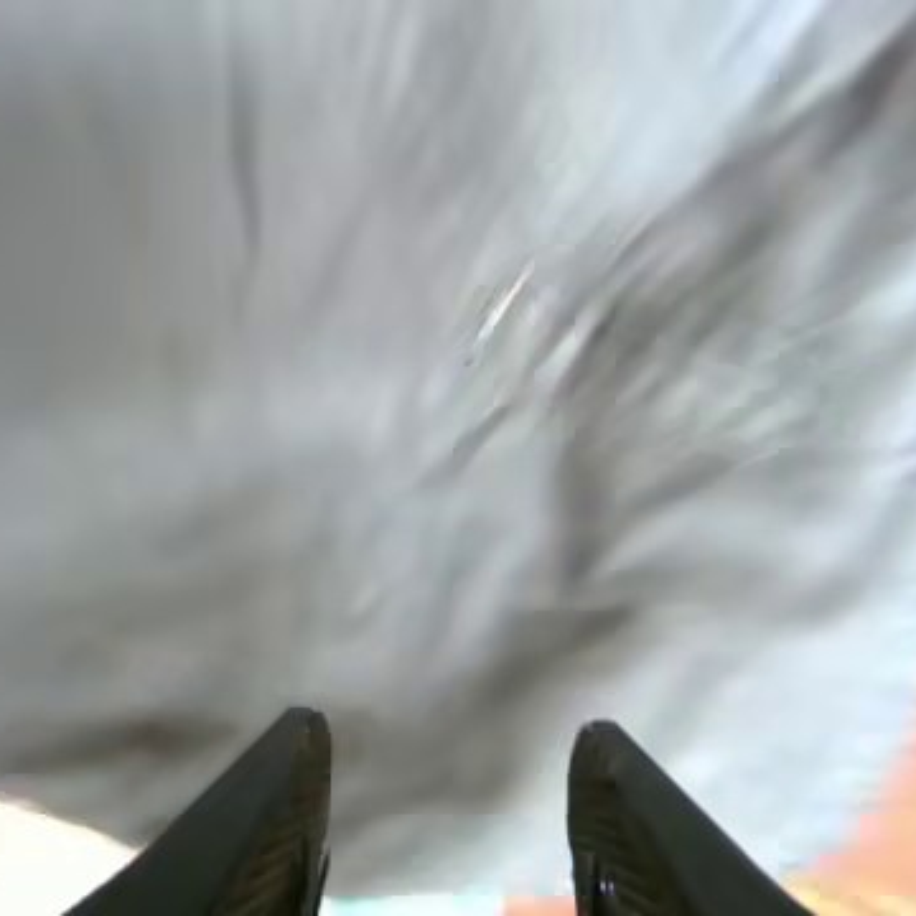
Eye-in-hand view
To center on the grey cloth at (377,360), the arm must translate left.
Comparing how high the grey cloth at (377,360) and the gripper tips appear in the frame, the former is higher.
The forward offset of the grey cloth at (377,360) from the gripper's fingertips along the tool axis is 5.7 in.
